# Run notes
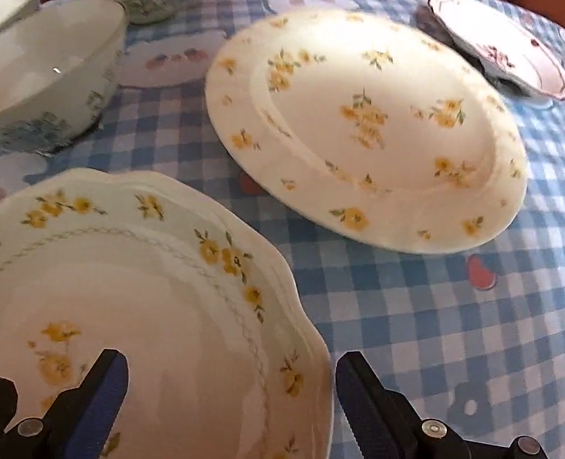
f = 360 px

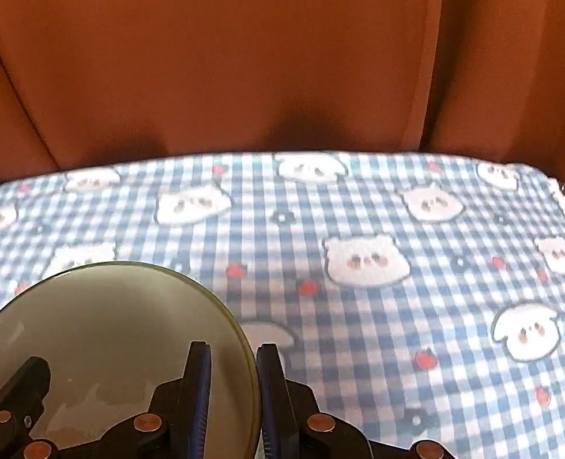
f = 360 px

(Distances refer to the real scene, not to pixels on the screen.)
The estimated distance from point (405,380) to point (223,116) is 408 mm.
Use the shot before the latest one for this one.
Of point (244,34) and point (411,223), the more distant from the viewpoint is point (244,34).
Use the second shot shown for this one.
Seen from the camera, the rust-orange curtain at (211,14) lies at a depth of 375 mm.
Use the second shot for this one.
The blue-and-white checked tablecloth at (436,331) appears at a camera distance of 329 mm.
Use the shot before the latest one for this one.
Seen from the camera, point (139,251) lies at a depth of 136 mm.
